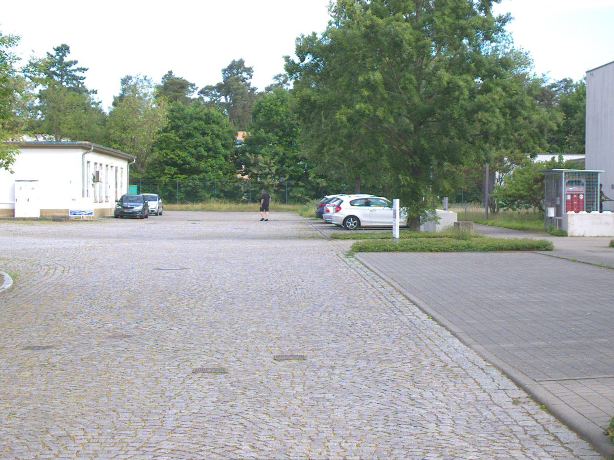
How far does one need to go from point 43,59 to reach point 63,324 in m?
3.47

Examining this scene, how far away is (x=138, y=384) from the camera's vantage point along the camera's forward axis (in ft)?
35.9

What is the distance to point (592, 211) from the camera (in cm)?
4636

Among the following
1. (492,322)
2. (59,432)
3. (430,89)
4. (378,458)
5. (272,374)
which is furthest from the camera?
(430,89)

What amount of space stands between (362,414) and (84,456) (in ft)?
7.95

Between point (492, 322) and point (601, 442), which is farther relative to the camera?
point (492, 322)

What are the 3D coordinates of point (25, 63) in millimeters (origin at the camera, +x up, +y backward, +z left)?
(2093, -16509, 3545)

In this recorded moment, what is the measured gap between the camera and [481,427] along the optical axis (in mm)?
9255

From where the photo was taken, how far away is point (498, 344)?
14.0 m

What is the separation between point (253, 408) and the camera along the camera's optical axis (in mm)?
9830

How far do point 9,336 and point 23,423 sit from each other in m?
5.57

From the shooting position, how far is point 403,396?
10429 mm

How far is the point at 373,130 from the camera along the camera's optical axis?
139ft

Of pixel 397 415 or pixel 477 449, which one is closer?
pixel 477 449

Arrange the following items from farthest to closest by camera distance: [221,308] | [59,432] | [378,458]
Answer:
[221,308] > [59,432] > [378,458]

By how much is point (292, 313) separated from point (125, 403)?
760cm

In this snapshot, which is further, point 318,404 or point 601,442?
point 318,404

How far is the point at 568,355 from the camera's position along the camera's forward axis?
13.1 metres

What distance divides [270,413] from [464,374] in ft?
9.31

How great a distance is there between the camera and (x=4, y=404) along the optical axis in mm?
9878

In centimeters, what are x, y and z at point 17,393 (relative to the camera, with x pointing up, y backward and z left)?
(-130, -1047, 231)

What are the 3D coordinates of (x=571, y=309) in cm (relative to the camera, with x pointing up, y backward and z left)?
(-106, -1764, -354)

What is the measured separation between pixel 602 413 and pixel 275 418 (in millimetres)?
2370
